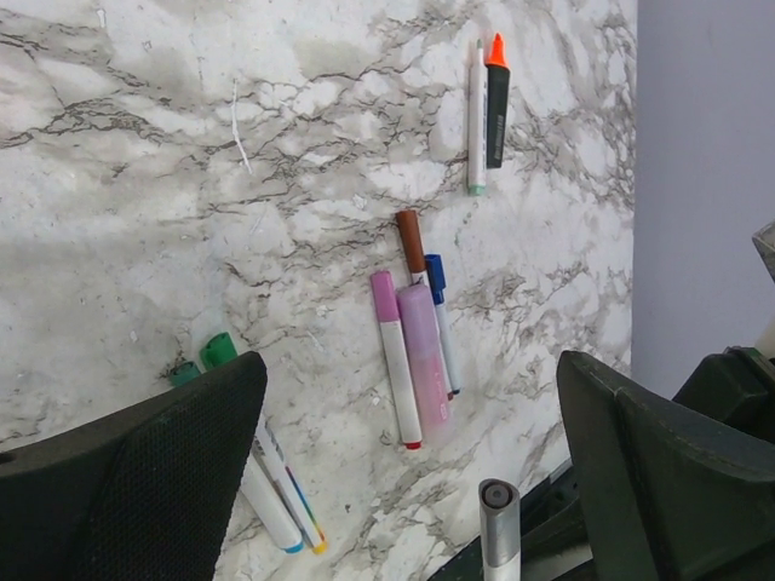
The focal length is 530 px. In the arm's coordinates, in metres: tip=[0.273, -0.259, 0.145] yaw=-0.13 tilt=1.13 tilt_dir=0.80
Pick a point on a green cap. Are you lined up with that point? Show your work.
Green cap: pixel (222, 345)
Where the gripper would land if lowered vertically: (180, 327)
Offset right in the image ≈ 0.013 m
Offset up in the image ≈ -0.009 m
Image right, in the arm's axes = (cos(yaw), sin(yaw)) = (cos(-0.13), sin(-0.13)) = (0.992, -0.130)
Image up, in the arm's axes = (-sin(yaw), cos(yaw)) = (0.130, 0.992)
Move = offset right × image right + offset up × image up = 0.013 × (0.992, -0.130) + (-0.009) × (0.130, 0.992) = (0.012, -0.011) m
New position = tip + move = (0.273, -0.259) + (0.012, -0.011) = (0.285, -0.270) m
Distance to move = √(0.012² + (-0.011)²) = 0.016 m
Lined up (within 0.02 m)? 0.016 < 0.02, so yes
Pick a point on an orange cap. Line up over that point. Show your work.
Orange cap: pixel (497, 59)
Where the gripper would land if lowered vertically: (180, 327)
Offset right in the image ≈ 0.234 m
Offset up in the image ≈ 0.179 m
Image right, in the arm's axes = (cos(yaw), sin(yaw)) = (cos(-0.13), sin(-0.13)) = (0.992, -0.130)
Image up, in the arm's axes = (-sin(yaw), cos(yaw)) = (0.130, 0.992)
Move = offset right × image right + offset up × image up = 0.234 × (0.992, -0.130) + 0.179 × (0.130, 0.992) = (0.255, 0.147) m
New position = tip + move = (0.273, -0.259) + (0.255, 0.147) = (0.528, -0.112) m
Distance to move = √(0.255² + 0.147²) = 0.294 m
Lined up before the move (within 0.02 m)? 0.294 ≥ 0.02, so no
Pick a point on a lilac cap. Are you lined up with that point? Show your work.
Lilac cap: pixel (386, 308)
Where the gripper would land if lowered vertically: (180, 327)
Offset right in the image ≈ 0.122 m
Offset up in the image ≈ 0.000 m
Image right, in the arm's axes = (cos(yaw), sin(yaw)) = (cos(-0.13), sin(-0.13)) = (0.992, -0.130)
Image up, in the arm's axes = (-sin(yaw), cos(yaw)) = (0.130, 0.992)
Move = offset right × image right + offset up × image up = 0.122 × (0.992, -0.130) + 0.000 × (0.130, 0.992) = (0.121, -0.016) m
New position = tip + move = (0.273, -0.259) + (0.121, -0.016) = (0.394, -0.275) m
Distance to move = √(0.121² + (-0.016)²) = 0.122 m
Lined up (within 0.02 m)? 0.122 ≥ 0.02, so no
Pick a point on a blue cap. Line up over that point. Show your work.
Blue cap: pixel (432, 259)
Where the gripper would land if lowered vertically: (180, 327)
Offset right in the image ≈ 0.163 m
Offset up in the image ≈ 0.029 m
Image right, in the arm's axes = (cos(yaw), sin(yaw)) = (cos(-0.13), sin(-0.13)) = (0.992, -0.130)
Image up, in the arm's axes = (-sin(yaw), cos(yaw)) = (0.130, 0.992)
Move = offset right × image right + offset up × image up = 0.163 × (0.992, -0.130) + 0.029 × (0.130, 0.992) = (0.165, 0.008) m
New position = tip + move = (0.273, -0.259) + (0.165, 0.008) = (0.438, -0.251) m
Distance to move = √(0.165² + 0.008²) = 0.165 m
Lined up before the move (within 0.02 m)? 0.165 ≥ 0.02, so no
